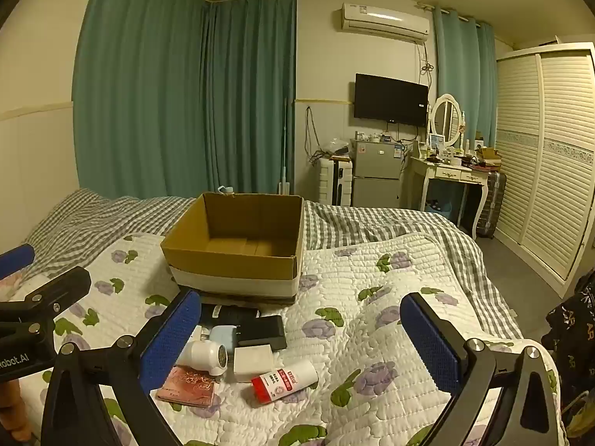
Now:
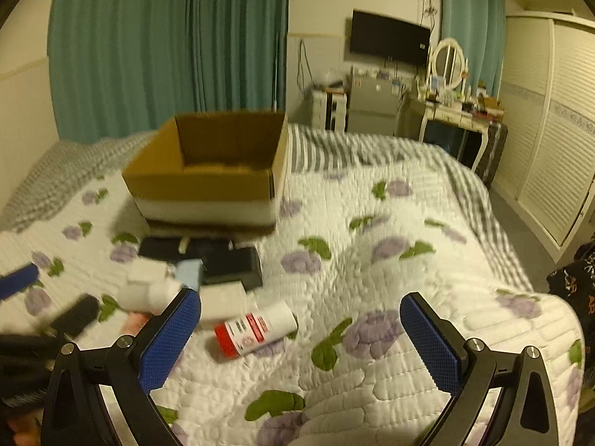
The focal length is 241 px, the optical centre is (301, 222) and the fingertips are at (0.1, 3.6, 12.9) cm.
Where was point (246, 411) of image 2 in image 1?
[279, 442]
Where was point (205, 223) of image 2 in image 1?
[235, 293]
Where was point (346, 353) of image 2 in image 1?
[357, 393]
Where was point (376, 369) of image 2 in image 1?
[378, 401]
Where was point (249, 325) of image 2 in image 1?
[280, 377]
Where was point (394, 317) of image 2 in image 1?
[391, 366]
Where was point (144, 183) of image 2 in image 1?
[181, 257]
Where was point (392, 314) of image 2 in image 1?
[390, 364]
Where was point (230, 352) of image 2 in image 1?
[263, 399]
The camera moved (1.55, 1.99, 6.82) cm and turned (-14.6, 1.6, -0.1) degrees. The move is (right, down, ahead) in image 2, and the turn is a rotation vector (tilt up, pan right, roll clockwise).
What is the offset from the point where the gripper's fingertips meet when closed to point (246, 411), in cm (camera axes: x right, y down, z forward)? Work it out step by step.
Match in image 1: (279, 442)
Lens distortion: too large to triangulate
Depth by eye ≈ 14.2 cm
Right of the camera ≈ -4.3 cm
Down from the camera ≈ 14.9 cm
From the fingertips = (right, down, depth) - fingertips = (-4.3, 14.9, 14.2) - (0.1, 3.6, 12.9) = (-4.4, 11.3, 1.3) cm
If I closed now, would that point be between the fingertips? no
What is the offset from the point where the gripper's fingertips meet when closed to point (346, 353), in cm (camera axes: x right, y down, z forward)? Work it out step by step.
Match in image 1: (357, 393)
Lens distortion: too large to triangulate
Depth by eye ≈ 14.5 cm
Right of the camera ≈ 3.1 cm
Down from the camera ≈ 9.0 cm
From the fingertips = (right, down, depth) - fingertips = (3.1, 9.0, 14.5) - (0.1, 3.6, 12.9) = (3.0, 5.4, 1.6) cm
If I closed now, would that point be between the fingertips? no
